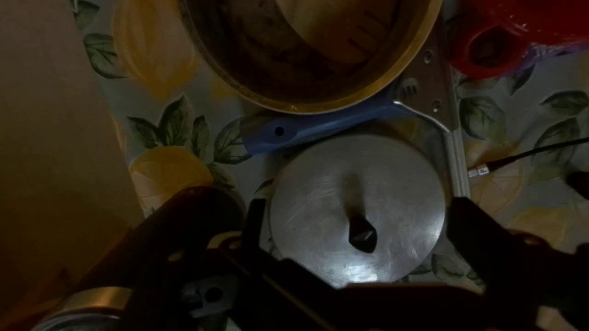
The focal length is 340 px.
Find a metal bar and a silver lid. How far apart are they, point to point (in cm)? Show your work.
Metal bar: at (458, 160), depth ≈ 28.5 cm
Silver lid: at (318, 197), depth ≈ 27.9 cm
Gap across the image ≈ 12.3 cm
Depth gap = 28.5 - 27.9 = 0.6 cm
Distance = √(gap across the image² + depth gap²) = √(12.3² + 0.6²) = 12.3 cm
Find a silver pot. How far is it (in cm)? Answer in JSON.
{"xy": [294, 108], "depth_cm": 22.7}
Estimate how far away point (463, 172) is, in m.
0.289
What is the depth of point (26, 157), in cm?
107.6
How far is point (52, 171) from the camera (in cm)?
109.2
